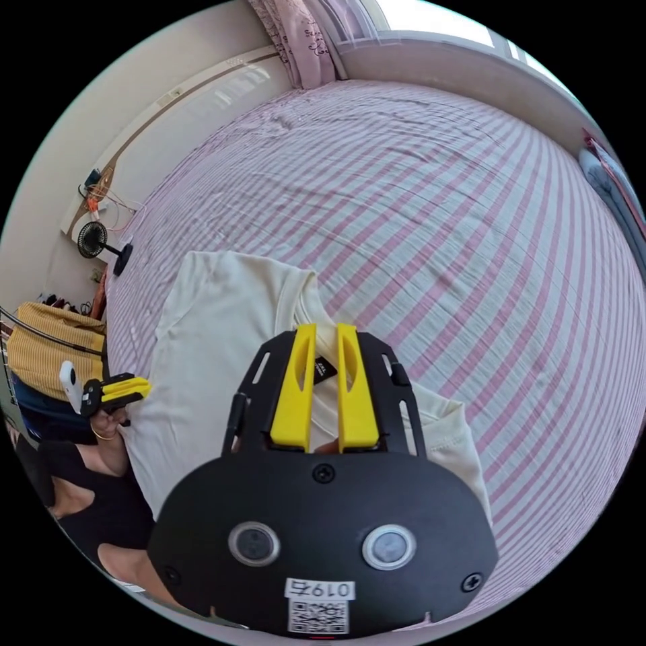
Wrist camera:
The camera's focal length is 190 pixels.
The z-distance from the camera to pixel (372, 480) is 4.2 centimetres.
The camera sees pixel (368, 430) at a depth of 6.1 centimetres.
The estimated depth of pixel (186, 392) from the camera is 24.4 centimetres.
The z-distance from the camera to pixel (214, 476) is 4.0 centimetres.
